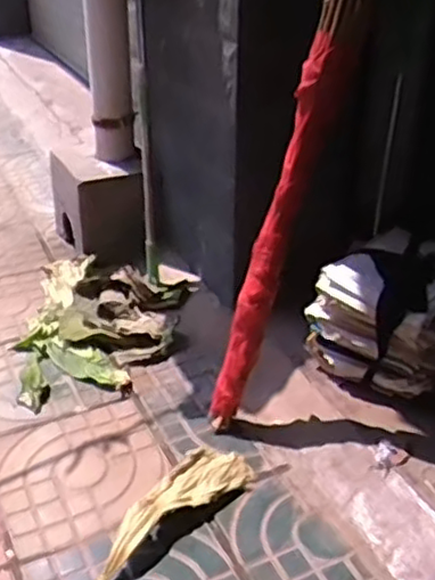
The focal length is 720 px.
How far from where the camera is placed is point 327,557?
1.12 meters

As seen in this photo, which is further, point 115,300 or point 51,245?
point 51,245

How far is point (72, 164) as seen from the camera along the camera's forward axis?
1.84 meters

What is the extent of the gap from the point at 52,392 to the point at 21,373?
10.3 centimetres

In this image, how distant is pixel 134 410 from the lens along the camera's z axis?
1.40 m

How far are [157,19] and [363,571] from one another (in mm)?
1186

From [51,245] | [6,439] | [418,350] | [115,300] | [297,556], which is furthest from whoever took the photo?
[51,245]

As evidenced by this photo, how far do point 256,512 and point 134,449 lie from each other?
0.849 ft

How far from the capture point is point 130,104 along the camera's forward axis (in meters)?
1.82

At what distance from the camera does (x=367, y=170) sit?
1.46 metres

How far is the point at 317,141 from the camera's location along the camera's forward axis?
120.4cm

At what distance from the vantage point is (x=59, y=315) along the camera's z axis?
1644 millimetres

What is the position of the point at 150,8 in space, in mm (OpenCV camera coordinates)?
(-150, -633, 1605)

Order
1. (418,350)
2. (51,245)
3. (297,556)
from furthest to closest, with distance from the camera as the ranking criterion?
(51,245) → (418,350) → (297,556)

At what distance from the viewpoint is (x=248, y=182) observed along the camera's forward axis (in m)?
1.45

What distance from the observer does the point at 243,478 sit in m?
1.24

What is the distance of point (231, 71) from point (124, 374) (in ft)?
2.11

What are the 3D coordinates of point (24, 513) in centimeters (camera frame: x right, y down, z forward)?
(-32.8, 37.8, 121.1)

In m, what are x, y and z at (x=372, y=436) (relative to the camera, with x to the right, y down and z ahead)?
(0.270, 0.256, 1.265)

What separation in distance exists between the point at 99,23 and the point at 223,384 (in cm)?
98.9

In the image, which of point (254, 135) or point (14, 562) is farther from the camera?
point (254, 135)

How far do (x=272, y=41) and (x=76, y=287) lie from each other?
0.71 metres

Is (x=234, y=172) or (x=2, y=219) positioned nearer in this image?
(x=234, y=172)
